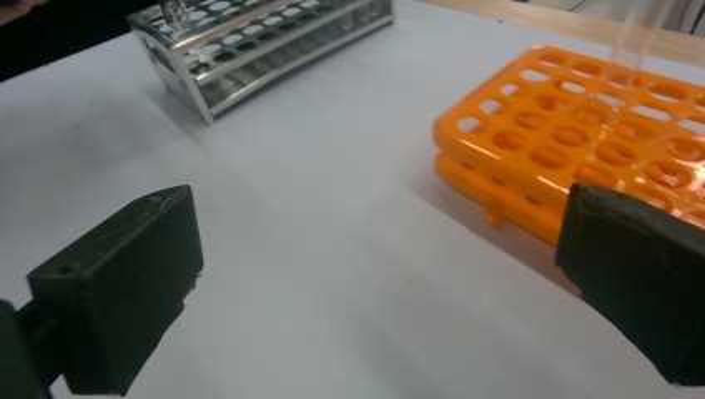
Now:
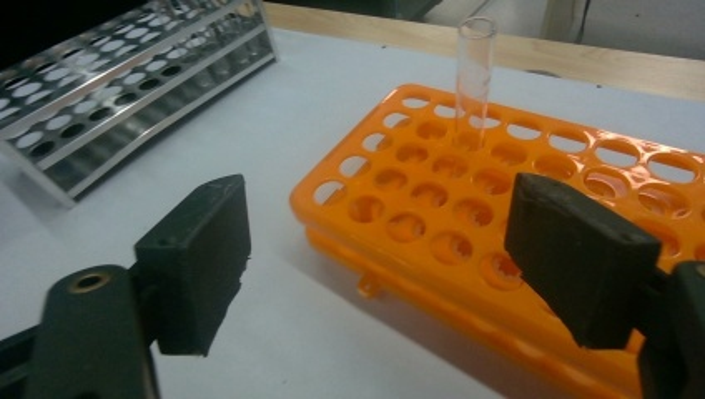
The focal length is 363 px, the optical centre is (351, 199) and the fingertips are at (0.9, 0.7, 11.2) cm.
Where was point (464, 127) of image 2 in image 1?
[604, 86]
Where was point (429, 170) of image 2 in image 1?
[569, 117]
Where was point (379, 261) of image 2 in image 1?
[517, 187]
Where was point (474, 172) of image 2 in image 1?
[616, 122]
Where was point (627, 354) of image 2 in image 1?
out of view
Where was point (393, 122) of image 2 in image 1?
[530, 75]
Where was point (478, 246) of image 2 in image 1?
[622, 180]
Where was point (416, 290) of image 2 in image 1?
[545, 219]
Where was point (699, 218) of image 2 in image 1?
out of view
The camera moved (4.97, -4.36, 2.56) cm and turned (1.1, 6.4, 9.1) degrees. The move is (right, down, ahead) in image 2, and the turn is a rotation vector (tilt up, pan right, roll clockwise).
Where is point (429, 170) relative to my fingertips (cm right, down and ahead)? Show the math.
Same point in image 1: (569, 117)
Lens distortion: small
Corrected for the turn = (569, 117) rotated by (-1.1, -6.4, -9.1) degrees = (503, 100)
Parallax in x = 503 - 429 = 74 px
Pixels from centre = 503 - 351 = 152 px
Depth = (focal length * move right - pixels from centre * move ahead) / parallax = (363 * 4.97 - 152 * 2.56) / 74 = (1804.11 - 389.12) / 74 = 1414.99 / 74 = 19.1 cm
Right of the camera = (x - centre x) * depth / focal length = (429 - 351) * 19.1 / 363 = 4.1 cm
Down from the camera = (y - centre y) * depth / focal length = (170 - 199) * 19.1 / 363 = -1.5 cm
From the fingertips = (right, down, depth) - fingertips = (4.1, -1.5, 19.1) - (0.9, 0.7, 11.2) = (3.2, -2.2, 7.9) cm
Between the fingers? no
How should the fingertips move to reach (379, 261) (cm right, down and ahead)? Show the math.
Same point in image 1: (517, 187)
Lens distortion: small
Corrected for the turn = (517, 187) rotated by (-1.1, -6.4, -9.1) degrees = (467, 172)
Parallax in y = 172 - 261 = -89 px
Pixels from centre = 172 - 199 = -27 px
Depth = (focal length * move down - pixels from centre * move ahead) / parallax = (363 * (-4.36) - (-27) * 2.56) / (-89) = (-1582.68 - (-69.12)) / (-89) = -1513.56 / (-89) = 17.0 cm
Right of the camera = (x - centre x) * depth / focal length = (379 - 351) * 17.0 / 363 = 1.3 cm
Down from the camera = (y - centre y) * depth / focal length = (261 - 199) * 17.0 / 363 = 2.9 cm
From the fingertips = (right, down, depth) - fingertips = (1.3, 2.9, 17.0) - (0.9, 0.7, 11.2) = (0.4, 2.2, 5.8) cm
Between the fingers? no
